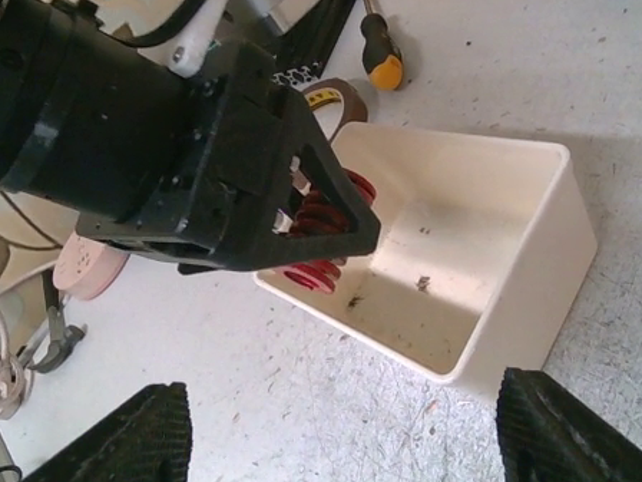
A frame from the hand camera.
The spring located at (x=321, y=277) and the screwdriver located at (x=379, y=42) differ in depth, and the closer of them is the spring.
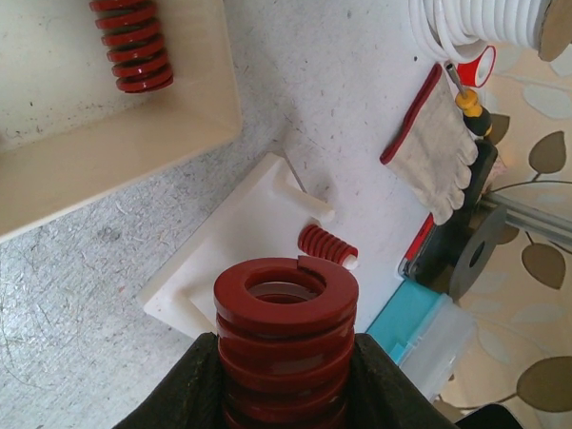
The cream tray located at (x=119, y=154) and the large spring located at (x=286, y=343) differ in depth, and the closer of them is the large spring.
